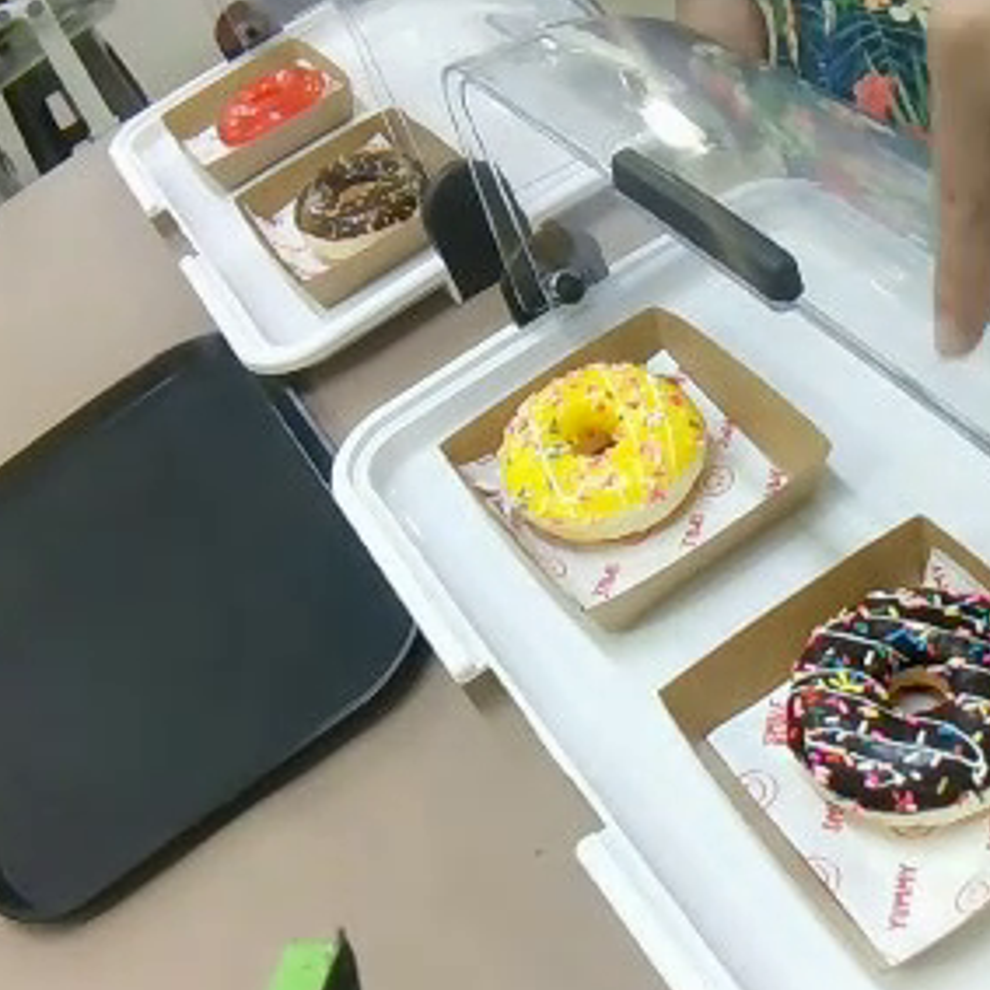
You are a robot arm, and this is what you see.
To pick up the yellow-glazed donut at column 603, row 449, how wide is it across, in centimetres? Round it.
about 9 cm
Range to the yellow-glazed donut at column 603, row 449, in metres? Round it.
about 0.57 m
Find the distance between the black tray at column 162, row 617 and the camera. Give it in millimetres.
about 620 mm
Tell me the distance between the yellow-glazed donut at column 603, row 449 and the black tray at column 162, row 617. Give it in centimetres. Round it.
about 25 cm
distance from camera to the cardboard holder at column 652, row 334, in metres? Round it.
about 0.61 m
